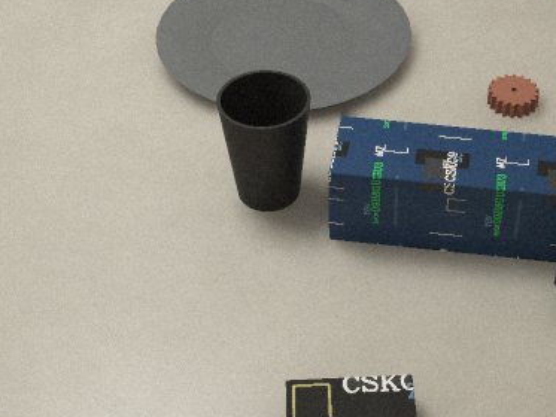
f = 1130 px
range to the plate at (285, 30)	113.5 cm
range to the cup at (266, 148)	89.6 cm
range to the spot at (163, 60)	108.8 cm
range to the spot at (488, 253)	90.9 cm
range to the spot at (519, 300)	87.6 cm
range to the spot at (395, 40)	110.2 cm
Euclidean distance the cup at (266, 148) to the spot at (276, 121)	6.8 cm
the spot at (257, 94) range from camera	94.2 cm
